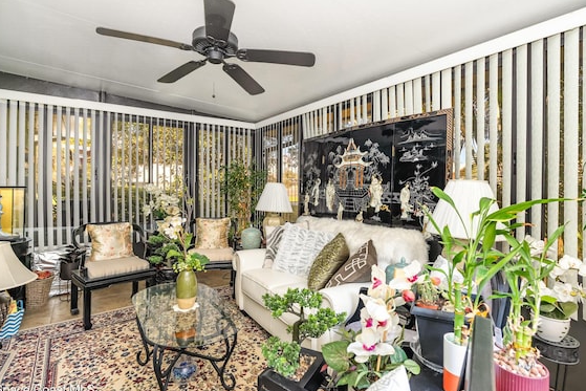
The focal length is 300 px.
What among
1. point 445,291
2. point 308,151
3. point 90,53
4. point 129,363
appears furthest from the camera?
point 308,151

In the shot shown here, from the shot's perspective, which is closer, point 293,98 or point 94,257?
point 94,257

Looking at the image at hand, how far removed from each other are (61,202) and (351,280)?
3839 mm

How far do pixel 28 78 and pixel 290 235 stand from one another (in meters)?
4.01

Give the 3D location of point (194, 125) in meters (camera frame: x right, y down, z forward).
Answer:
(-1.61, -1.15, 4.75)

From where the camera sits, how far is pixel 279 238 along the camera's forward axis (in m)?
3.19

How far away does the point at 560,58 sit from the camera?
1917mm

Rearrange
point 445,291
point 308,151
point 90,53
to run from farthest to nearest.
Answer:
point 308,151 → point 90,53 → point 445,291

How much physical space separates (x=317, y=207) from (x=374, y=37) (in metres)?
2.07

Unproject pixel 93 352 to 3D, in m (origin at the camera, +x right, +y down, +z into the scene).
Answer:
(-1.58, 1.24, 2.35)

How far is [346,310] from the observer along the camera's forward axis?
76.4 inches

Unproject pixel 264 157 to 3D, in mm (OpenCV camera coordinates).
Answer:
(-487, -649, 4999)

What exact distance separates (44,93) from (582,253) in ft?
18.7

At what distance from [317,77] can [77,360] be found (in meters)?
3.35

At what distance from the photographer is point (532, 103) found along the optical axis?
205 centimetres

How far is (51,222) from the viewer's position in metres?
3.74

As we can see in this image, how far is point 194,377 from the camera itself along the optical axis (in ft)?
6.83

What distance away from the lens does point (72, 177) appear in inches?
152

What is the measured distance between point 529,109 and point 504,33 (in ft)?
2.08

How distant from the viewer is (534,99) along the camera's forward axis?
2033 millimetres

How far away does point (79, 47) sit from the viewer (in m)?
2.89

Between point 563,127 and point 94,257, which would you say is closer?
point 563,127

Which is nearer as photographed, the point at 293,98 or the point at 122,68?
the point at 122,68
